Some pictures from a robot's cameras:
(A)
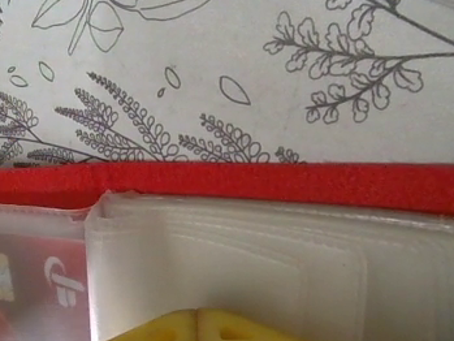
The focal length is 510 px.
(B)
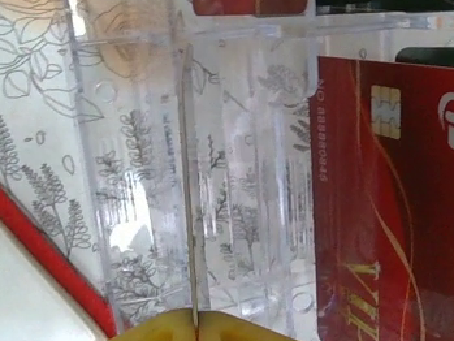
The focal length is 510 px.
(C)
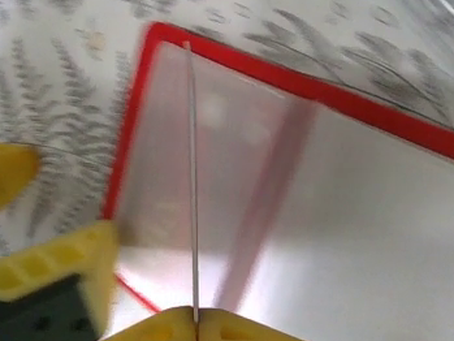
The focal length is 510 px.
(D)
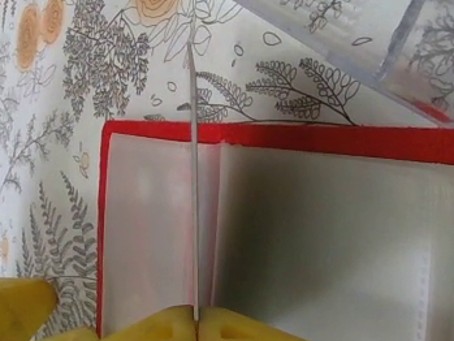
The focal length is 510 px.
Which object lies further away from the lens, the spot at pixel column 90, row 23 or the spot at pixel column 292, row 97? The spot at pixel column 90, row 23
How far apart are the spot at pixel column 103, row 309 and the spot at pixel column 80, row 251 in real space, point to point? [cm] About 4.9 centimetres
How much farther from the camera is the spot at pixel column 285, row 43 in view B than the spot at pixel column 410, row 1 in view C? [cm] 3.0 centimetres
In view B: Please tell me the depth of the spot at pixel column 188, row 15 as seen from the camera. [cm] About 16.5 centimetres
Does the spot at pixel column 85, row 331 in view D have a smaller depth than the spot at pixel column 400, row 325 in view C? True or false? False
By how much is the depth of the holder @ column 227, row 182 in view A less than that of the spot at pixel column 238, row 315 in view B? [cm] 11.2 centimetres
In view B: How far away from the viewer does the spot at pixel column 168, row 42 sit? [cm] About 16.6 centimetres
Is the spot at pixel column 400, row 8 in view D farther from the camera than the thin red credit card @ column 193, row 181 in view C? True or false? False
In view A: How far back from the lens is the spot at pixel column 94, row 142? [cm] About 10.9 centimetres
